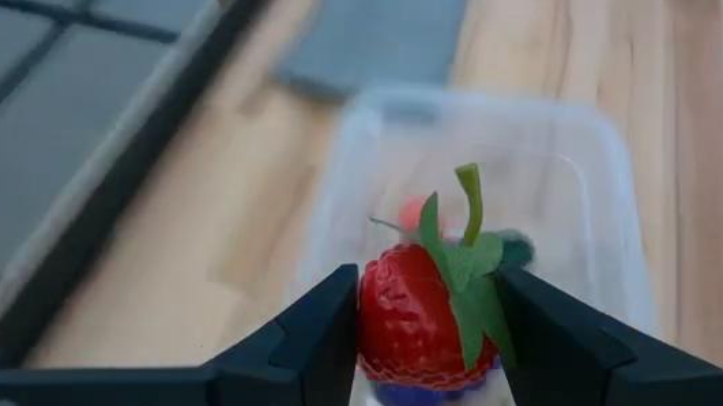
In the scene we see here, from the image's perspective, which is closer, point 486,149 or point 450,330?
point 450,330

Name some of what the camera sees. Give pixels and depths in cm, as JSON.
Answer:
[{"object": "strawberry", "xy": [421, 322], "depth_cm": 8.9}]

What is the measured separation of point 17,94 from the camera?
5.496ft

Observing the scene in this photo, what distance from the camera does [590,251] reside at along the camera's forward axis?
255 mm

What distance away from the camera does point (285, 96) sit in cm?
34.1

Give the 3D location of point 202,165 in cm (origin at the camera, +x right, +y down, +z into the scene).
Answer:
(-11.1, -2.6, 31.3)

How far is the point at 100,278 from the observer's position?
275 millimetres

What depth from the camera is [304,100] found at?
33.8cm

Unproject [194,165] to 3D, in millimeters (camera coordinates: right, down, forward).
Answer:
(-117, -26, 314)

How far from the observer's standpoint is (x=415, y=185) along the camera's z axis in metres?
0.289

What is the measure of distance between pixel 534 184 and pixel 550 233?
0.036m

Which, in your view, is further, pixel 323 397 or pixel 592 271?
pixel 592 271

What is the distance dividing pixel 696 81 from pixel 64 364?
45.7cm

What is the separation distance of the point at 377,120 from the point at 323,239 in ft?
0.324

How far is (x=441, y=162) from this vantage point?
297mm

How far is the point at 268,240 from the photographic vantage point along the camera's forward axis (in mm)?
278

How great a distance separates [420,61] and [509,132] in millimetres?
87

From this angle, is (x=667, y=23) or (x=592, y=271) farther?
(x=667, y=23)
